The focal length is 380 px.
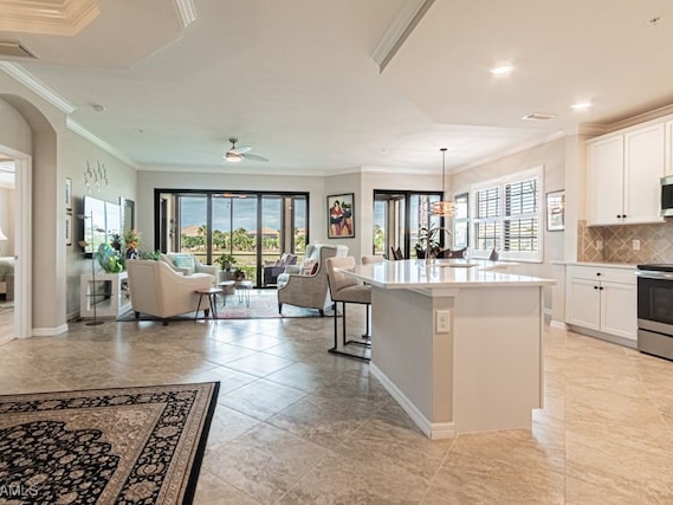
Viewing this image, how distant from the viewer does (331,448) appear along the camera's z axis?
2061mm

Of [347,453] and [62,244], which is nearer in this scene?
[347,453]

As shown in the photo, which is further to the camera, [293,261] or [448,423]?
[293,261]

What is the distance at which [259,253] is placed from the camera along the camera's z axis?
28.6ft

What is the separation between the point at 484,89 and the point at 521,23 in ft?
3.61

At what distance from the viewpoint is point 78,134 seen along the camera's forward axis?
17.7 feet

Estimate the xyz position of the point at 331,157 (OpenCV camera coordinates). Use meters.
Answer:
(-0.09, -1.84, 7.36)

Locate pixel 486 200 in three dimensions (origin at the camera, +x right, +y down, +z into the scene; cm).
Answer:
(284, -98, 717)

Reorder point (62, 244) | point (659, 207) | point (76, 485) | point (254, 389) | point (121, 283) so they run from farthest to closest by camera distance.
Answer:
point (121, 283) → point (62, 244) → point (659, 207) → point (254, 389) → point (76, 485)

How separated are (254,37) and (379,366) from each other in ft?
9.15

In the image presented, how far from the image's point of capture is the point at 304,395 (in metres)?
2.78

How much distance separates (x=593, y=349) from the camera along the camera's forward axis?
404 centimetres

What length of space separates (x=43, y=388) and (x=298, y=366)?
1.97 m

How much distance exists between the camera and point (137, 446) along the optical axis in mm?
2052

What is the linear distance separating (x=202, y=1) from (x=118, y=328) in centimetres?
408

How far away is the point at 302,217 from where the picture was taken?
886cm

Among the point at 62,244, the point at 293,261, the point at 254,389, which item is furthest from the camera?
the point at 293,261

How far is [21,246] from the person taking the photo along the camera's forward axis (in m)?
4.31

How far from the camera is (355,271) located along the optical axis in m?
3.07

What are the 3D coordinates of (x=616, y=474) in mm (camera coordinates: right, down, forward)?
(1367, 1084, 1854)

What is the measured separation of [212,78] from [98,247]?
3.55 m

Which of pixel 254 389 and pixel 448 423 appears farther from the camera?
pixel 254 389

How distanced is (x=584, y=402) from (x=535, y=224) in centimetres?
378
